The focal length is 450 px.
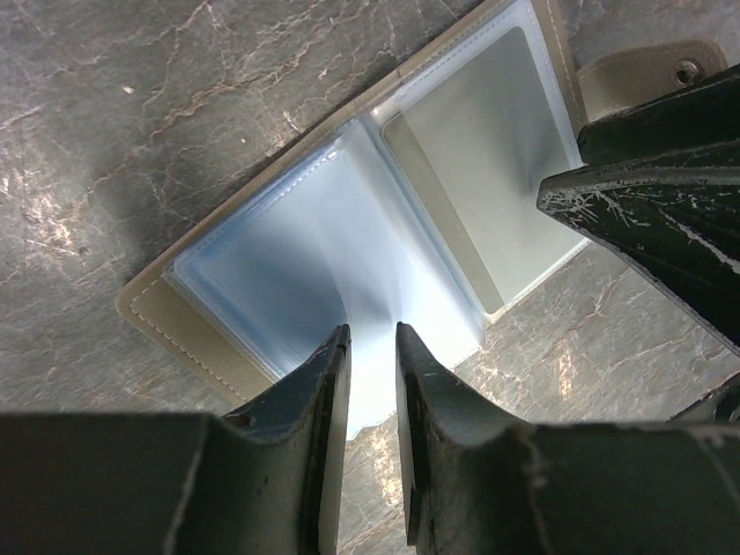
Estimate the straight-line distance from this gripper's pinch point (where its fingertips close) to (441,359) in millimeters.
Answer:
37

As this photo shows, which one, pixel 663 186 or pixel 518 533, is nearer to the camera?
pixel 518 533

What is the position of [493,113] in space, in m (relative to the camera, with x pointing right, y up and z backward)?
(0.038, 0.054, -0.148)

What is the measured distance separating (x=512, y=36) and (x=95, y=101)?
122 mm

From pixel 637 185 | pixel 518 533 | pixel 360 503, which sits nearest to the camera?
pixel 518 533

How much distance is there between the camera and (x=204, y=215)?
0.414 ft

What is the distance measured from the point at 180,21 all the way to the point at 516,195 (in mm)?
115

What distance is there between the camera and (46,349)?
0.394ft

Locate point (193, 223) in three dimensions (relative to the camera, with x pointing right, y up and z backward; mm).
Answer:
(-51, 15, -126)

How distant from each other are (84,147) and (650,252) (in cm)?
15.6

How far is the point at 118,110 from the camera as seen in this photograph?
0.11 m

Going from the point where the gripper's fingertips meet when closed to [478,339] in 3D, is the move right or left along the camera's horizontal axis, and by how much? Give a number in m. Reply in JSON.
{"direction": "right", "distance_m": 0.042}

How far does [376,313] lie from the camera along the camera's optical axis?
5.97 inches

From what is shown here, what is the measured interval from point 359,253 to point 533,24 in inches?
3.73

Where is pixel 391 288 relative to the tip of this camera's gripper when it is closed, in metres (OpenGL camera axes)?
(0.007, 0.016, -0.001)

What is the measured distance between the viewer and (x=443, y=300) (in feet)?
0.53

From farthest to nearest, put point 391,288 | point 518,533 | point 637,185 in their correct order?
point 391,288 → point 637,185 → point 518,533

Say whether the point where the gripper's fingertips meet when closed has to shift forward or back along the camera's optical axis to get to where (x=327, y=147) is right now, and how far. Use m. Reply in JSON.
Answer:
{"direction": "back", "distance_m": 0.021}

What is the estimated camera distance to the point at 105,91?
0.351 ft

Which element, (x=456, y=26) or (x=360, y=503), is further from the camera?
(x=360, y=503)

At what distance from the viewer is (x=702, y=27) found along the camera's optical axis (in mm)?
186

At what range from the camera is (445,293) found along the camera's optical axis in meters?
0.16

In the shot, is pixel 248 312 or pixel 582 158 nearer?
pixel 248 312

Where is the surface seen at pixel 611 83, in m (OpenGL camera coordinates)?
(0.084, 0.070, -0.161)

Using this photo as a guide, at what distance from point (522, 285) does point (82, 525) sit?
0.556 ft

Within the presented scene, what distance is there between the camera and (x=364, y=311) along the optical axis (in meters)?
0.15

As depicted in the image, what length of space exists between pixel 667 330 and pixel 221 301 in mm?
244
